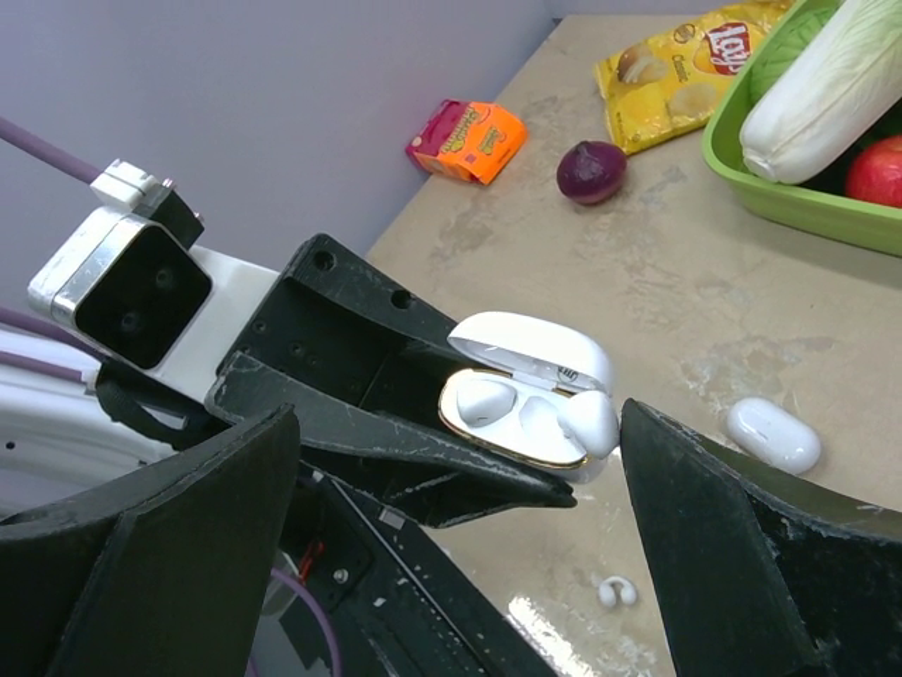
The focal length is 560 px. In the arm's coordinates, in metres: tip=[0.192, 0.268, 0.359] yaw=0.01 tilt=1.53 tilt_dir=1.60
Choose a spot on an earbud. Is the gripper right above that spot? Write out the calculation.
Earbud: at (587, 416)
Where the gripper would land: (494, 446)
Offset right in the picture ≈ 0.030 m
Offset up in the picture ≈ -0.001 m
Picture right, in the arm's axes = (cos(yaw), sin(yaw)) = (cos(0.01), sin(0.01)) = (1.000, 0.010)
Picture up, in the arm's axes = (-sin(yaw), cos(yaw)) = (-0.010, 1.000)
Move = offset right * picture right + offset up * picture up = 0.030 * (1.000, 0.010) + (-0.001) * (-0.010, 1.000) = (0.030, -0.001) m
New position = tip + move = (0.192, 0.268) + (0.030, -0.001) = (0.222, 0.267) m
Distance to move = sqrt(0.030^2 + (-0.001)^2) = 0.030 m
Lined up (within 0.02 m)? 0.030 >= 0.02, so no
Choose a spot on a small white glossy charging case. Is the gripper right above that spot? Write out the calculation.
Small white glossy charging case: at (546, 360)
Where the gripper would land: (494, 446)
Offset right in the picture ≈ 0.024 m
Offset up in the picture ≈ 0.015 m
Picture right, in the arm's axes = (cos(yaw), sin(yaw)) = (cos(0.01), sin(0.01)) = (1.000, 0.010)
Picture up, in the arm's axes = (-sin(yaw), cos(yaw)) = (-0.010, 1.000)
Move = offset right * picture right + offset up * picture up = 0.024 * (1.000, 0.010) + 0.015 * (-0.010, 1.000) = (0.024, 0.015) m
New position = tip + move = (0.192, 0.268) + (0.024, 0.015) = (0.216, 0.283) m
Distance to move = sqrt(0.024^2 + 0.015^2) = 0.028 m
Lined up (within 0.02 m)? 0.028 >= 0.02, so no
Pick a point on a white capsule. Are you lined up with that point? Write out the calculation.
White capsule: at (763, 429)
Where the gripper would land: (494, 446)
Offset right in the picture ≈ 0.078 m
Offset up in the picture ≈ 0.119 m
Picture right, in the arm's axes = (cos(yaw), sin(yaw)) = (cos(0.01), sin(0.01)) = (1.000, 0.010)
Picture up, in the arm's axes = (-sin(yaw), cos(yaw)) = (-0.010, 1.000)
Move = offset right * picture right + offset up * picture up = 0.078 * (1.000, 0.010) + 0.119 * (-0.010, 1.000) = (0.077, 0.120) m
New position = tip + move = (0.192, 0.268) + (0.077, 0.120) = (0.269, 0.388) m
Distance to move = sqrt(0.077^2 + 0.120^2) = 0.143 m
Lined up (within 0.02 m)? 0.143 >= 0.02, so no
